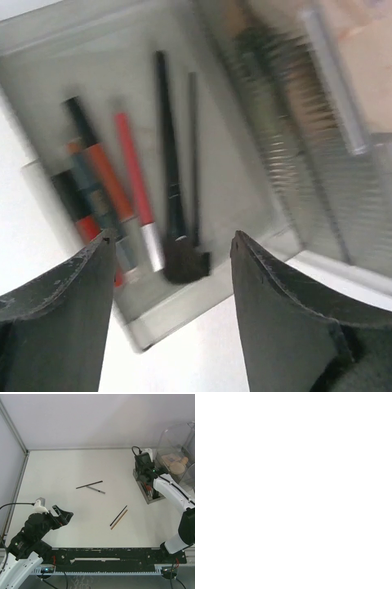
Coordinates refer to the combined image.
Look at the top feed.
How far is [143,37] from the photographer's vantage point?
28.8 centimetres

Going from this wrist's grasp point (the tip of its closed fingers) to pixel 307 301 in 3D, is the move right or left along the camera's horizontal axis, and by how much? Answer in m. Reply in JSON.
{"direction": "right", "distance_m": 0.034}

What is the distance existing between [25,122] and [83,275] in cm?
21.2

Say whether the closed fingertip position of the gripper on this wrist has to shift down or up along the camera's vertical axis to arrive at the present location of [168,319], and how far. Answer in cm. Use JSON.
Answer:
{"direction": "down", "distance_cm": 9.3}

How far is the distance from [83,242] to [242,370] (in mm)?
201

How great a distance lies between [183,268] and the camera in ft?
0.97

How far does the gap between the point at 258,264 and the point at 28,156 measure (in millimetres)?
224

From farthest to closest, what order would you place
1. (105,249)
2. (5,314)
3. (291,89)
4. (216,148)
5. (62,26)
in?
(216,148) > (62,26) > (291,89) > (105,249) > (5,314)

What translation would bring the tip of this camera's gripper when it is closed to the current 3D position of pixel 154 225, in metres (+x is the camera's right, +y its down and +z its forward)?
(-0.025, 0.007, 0.139)

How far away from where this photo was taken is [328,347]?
55 mm

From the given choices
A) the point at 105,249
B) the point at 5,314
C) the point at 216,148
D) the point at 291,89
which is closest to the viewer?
the point at 5,314

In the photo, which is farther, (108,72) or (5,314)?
(108,72)

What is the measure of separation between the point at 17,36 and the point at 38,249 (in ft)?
0.54

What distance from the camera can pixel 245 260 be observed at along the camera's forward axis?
0.383 feet

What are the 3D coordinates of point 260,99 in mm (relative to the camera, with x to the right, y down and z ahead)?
(44, -65, 241)

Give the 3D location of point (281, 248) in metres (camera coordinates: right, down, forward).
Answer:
(0.083, 0.051, 0.348)

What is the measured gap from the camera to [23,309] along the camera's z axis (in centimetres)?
6.9

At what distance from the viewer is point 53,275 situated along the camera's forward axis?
0.09m

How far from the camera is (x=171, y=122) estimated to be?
0.29 metres

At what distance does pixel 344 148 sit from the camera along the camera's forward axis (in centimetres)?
20.3

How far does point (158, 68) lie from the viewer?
0.29 meters

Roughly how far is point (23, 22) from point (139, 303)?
0.24 metres

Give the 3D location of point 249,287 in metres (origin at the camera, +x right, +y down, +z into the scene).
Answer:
(0.017, 0.029, 0.111)

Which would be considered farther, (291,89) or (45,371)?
(291,89)

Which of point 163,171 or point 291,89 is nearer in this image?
point 291,89

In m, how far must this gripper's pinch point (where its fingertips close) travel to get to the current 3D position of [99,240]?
0.03

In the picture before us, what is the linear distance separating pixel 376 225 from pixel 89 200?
199mm
